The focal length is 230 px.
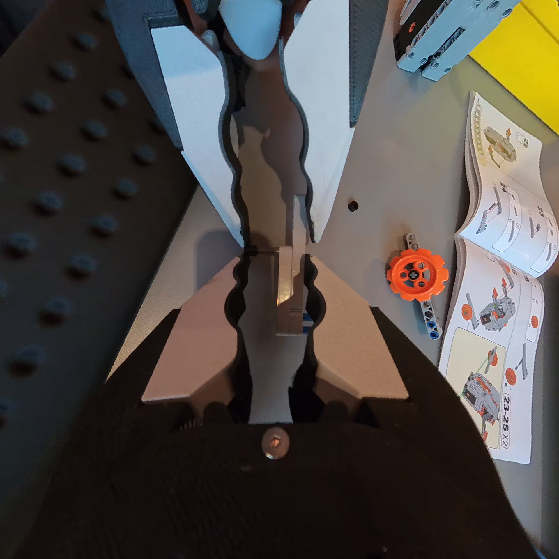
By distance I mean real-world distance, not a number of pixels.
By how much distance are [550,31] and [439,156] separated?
0.16m

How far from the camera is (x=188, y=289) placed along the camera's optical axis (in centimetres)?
14.2

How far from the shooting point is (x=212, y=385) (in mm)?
66

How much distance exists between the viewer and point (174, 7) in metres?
0.08

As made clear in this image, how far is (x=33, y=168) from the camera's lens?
0.350 feet

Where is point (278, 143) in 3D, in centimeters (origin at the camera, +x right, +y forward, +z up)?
(-0.1, 17.6, 10.2)

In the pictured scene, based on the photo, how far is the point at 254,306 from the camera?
15.4 cm

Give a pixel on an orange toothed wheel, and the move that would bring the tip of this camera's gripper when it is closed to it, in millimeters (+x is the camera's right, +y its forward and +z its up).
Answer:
(416,273), offset (101, 18, -9)

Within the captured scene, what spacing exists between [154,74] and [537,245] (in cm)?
34.7

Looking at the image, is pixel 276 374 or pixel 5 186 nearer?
pixel 5 186

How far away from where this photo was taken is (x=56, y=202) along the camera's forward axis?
108mm

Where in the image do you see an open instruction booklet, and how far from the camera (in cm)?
[499, 272], 22.4 cm

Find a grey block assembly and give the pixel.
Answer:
(447, 36)

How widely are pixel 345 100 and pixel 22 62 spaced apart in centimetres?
15.2

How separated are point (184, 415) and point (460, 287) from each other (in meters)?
0.23

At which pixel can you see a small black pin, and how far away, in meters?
(352, 206), 0.189 meters

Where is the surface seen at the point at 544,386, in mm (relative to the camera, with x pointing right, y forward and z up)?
(271, 240, -109)

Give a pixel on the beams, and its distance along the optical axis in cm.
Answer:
[287,290], 14.2 cm

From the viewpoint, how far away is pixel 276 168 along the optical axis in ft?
0.56

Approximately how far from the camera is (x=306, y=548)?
3.8cm

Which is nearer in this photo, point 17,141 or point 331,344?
point 331,344

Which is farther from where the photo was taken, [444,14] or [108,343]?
[444,14]

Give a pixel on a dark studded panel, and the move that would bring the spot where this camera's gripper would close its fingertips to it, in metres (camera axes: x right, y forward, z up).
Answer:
(75, 181), offset (-0.095, -0.041, 0.034)
